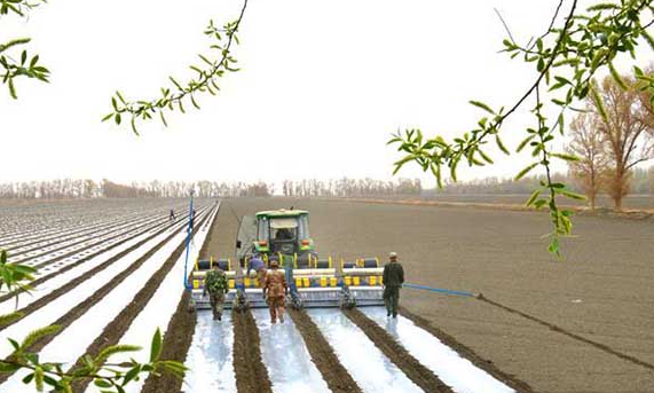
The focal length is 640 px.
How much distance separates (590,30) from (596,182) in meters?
68.0

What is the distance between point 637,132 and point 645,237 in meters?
22.6

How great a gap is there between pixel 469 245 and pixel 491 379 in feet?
85.5

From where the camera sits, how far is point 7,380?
1133cm

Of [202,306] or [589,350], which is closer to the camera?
[589,350]

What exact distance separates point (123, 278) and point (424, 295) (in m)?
12.7

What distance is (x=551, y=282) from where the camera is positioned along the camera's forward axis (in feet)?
77.8

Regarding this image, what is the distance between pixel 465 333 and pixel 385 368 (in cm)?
374

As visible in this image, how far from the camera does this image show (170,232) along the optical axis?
55.6 metres

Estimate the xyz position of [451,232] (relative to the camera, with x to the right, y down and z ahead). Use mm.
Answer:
(9277, 2701, 48167)

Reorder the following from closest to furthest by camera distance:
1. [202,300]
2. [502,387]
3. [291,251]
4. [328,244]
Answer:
[502,387]
[202,300]
[291,251]
[328,244]

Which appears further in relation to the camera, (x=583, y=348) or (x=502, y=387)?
(x=583, y=348)

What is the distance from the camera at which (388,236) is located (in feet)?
147

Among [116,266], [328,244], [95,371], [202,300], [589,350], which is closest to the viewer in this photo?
[95,371]

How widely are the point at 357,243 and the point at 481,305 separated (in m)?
20.9

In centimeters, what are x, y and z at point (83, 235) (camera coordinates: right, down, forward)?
(-2011, 321, 5109)

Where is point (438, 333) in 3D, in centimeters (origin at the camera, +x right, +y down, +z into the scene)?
(270, 336, 1556)

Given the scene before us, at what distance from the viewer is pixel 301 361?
13.0 m

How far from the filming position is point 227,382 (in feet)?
38.0

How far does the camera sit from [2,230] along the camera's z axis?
59174 mm

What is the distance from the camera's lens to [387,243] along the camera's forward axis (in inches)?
1560

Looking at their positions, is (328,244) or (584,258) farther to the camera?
(328,244)

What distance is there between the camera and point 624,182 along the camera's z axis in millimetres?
65946
